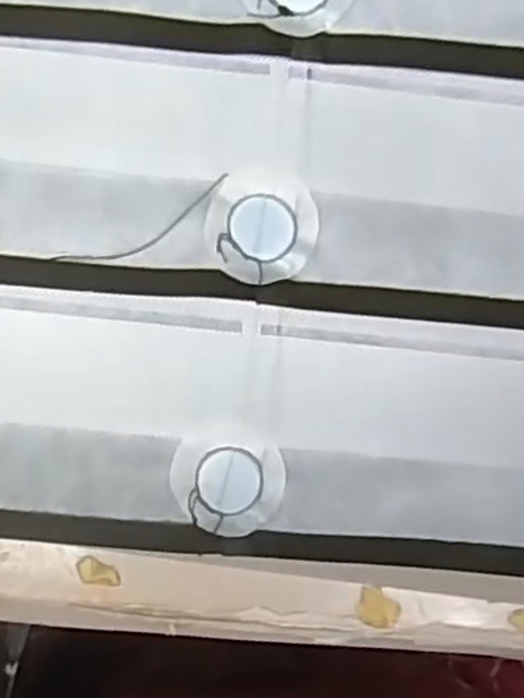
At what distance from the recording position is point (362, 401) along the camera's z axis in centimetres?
26.8

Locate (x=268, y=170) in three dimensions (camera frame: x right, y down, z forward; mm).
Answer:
(2, -57, 265)

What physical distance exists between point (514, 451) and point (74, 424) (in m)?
0.14

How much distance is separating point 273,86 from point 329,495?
0.438 feet

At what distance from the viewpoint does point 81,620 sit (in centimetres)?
25.9

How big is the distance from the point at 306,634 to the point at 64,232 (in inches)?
6.09

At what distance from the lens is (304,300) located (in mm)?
263

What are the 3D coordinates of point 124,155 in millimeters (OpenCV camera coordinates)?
(-44, -61, 261)

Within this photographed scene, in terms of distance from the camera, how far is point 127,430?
260 mm

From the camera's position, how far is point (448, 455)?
0.27m

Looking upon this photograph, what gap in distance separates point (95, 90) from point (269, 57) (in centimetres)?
5.6

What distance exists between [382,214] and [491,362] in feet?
0.20

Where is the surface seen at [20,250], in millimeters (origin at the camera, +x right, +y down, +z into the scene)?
(-76, -31, 255)

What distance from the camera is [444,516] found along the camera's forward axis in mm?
269

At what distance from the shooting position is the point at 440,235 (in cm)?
27.1

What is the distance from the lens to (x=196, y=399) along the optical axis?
0.26m

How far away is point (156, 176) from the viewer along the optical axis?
0.26 m
